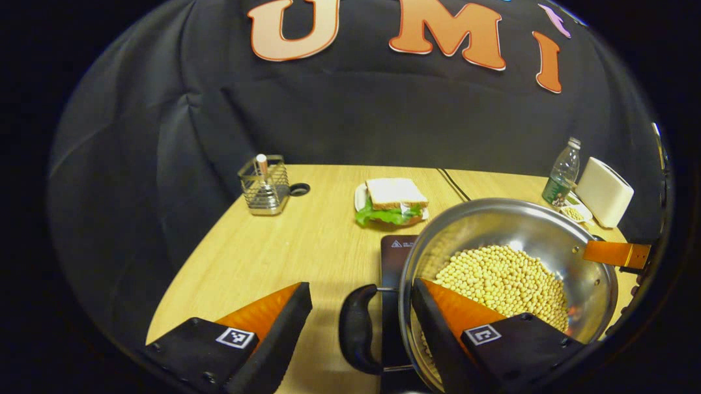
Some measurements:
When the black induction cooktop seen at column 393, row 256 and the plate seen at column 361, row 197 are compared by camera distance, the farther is the plate.
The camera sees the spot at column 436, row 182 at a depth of 49 cm.
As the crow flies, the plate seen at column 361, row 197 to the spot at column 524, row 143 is 61 cm.
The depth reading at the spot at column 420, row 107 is 50 cm.
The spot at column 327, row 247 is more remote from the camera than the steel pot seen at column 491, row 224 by 13 cm.
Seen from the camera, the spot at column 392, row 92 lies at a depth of 49 cm.
